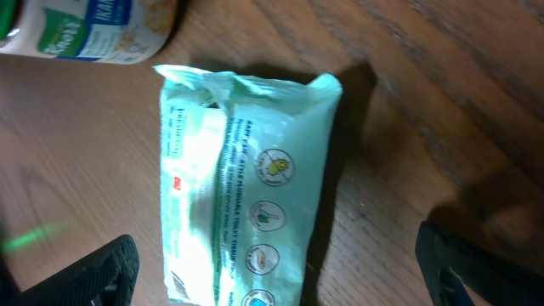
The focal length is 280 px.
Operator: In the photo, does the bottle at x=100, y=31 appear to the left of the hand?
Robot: Yes.
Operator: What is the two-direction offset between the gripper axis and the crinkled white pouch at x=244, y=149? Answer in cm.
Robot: Left 0.8 cm, then up 3.4 cm.
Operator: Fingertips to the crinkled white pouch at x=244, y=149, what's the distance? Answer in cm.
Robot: Around 3.7 cm.
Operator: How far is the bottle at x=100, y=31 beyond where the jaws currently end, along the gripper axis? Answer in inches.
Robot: Around 1.7 in.
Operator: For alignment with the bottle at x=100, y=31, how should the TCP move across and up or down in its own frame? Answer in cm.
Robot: Left 6.6 cm, then up 7.0 cm.
